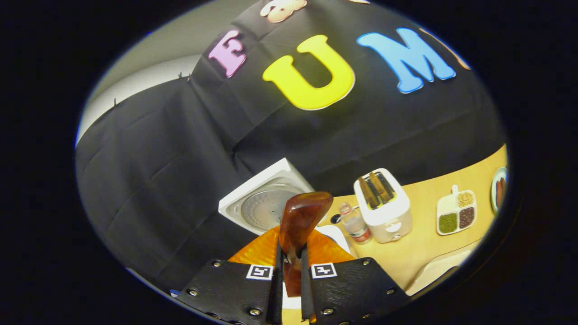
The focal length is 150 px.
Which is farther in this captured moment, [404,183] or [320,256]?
[404,183]

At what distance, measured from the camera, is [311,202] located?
8.0 cm

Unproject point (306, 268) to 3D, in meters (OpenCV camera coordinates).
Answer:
(0.011, 0.075, 0.070)

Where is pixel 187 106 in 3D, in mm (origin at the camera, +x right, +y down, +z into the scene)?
(-559, -367, 583)

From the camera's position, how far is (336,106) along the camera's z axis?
429mm

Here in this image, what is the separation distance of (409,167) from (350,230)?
371 mm

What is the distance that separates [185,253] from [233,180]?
67.5 centimetres

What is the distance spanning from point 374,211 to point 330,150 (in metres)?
0.333

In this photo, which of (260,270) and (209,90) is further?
(209,90)

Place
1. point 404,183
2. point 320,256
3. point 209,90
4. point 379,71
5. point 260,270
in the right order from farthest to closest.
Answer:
1. point 209,90
2. point 404,183
3. point 379,71
4. point 320,256
5. point 260,270

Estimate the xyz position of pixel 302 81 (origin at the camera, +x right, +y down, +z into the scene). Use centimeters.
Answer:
(4.2, -31.0, 39.2)

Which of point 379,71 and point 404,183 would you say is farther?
point 404,183

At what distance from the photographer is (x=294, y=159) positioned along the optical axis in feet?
2.104

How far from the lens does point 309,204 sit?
7.9cm

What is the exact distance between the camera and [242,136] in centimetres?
65.0

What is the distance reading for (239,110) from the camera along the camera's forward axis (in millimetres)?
583

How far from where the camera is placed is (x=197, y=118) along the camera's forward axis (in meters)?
0.619

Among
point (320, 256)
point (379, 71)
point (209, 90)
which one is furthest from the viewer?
point (209, 90)

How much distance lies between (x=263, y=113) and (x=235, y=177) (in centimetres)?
41.0

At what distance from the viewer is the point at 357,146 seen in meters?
0.485

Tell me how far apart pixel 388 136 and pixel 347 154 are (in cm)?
17.7

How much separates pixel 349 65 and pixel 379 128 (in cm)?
26.0

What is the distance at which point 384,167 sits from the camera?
0.479 meters
